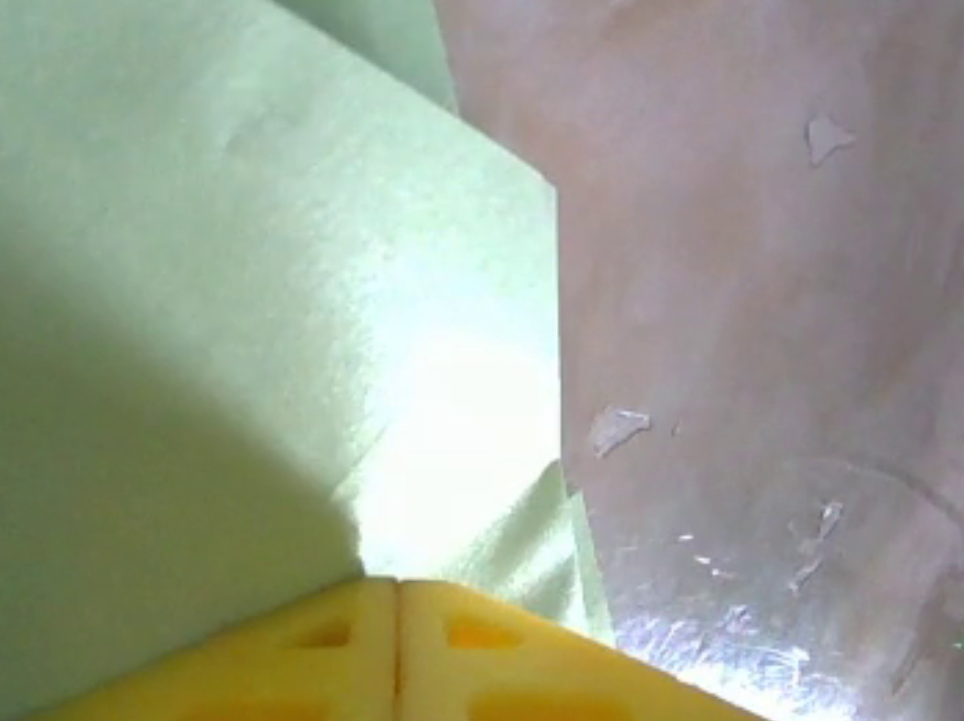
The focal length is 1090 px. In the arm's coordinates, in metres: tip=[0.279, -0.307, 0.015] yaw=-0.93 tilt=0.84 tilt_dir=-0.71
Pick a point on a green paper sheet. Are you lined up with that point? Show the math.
Green paper sheet: at (15, 313)
Where the gripper would land, going straight down: (378, 624)
Error right in the picture ≈ -0.031 m
Error up in the picture ≈ 0.037 m
Picture right, in the arm's axes = (cos(yaw), sin(yaw)) = (cos(-0.93), sin(-0.93)) = (0.598, -0.802)
Picture up, in the arm's axes = (-sin(yaw), cos(yaw)) = (0.802, 0.598)
Move = error right · picture right + error up · picture up = -0.031 · (0.598, -0.802) + 0.037 · (0.802, 0.598) = (0.011, 0.047) m
Goal = tip + move = (0.279, -0.307) + (0.011, 0.047) = (0.290, -0.260) m
Distance to move = √(0.011² + 0.047²) = 0.048 m
Lined up (within 0.02 m)? 0.048 ≥ 0.02, so no
